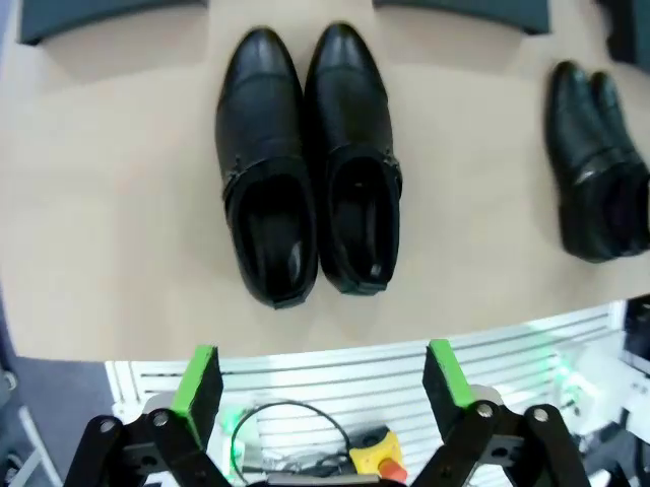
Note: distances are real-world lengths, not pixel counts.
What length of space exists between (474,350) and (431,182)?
1.139 feet

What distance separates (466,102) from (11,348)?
1751mm

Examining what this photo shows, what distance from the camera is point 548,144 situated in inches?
16.08

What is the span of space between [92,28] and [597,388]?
0.99 meters

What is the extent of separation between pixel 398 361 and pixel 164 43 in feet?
1.81

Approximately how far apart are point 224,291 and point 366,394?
0.32 meters

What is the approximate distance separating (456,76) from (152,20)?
1.161 feet

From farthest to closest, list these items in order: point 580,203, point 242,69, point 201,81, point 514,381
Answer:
point 514,381, point 580,203, point 201,81, point 242,69

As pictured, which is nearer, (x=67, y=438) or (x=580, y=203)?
(x=580, y=203)

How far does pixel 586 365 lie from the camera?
1.949ft

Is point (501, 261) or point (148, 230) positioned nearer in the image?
point (148, 230)

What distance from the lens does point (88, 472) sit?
0.225ft

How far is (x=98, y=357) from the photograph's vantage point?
0.36 meters

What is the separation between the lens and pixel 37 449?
3.708ft

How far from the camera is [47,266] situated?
0.33 metres

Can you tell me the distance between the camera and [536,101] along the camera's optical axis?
15.87 inches

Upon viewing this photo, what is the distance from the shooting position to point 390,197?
30.0 cm

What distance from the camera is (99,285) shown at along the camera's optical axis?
347 millimetres

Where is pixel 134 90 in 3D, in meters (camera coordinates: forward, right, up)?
(0.330, -0.201, 0.168)

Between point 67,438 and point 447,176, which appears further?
point 67,438

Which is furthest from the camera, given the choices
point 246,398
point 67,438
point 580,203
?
point 67,438

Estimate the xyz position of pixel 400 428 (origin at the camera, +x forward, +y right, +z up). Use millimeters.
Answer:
(584, 133, -314)

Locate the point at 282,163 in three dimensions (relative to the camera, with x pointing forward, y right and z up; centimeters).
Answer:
(27.1, -3.1, 6.4)
